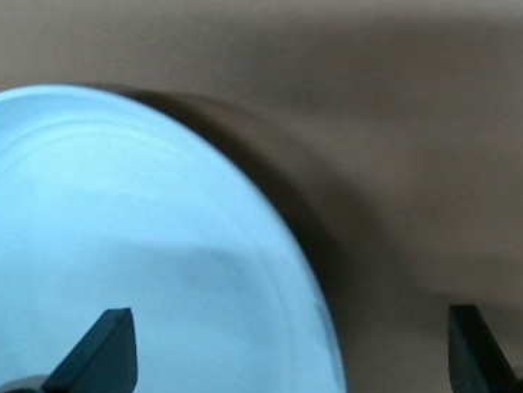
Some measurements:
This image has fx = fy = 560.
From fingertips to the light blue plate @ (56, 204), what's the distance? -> 111 millimetres
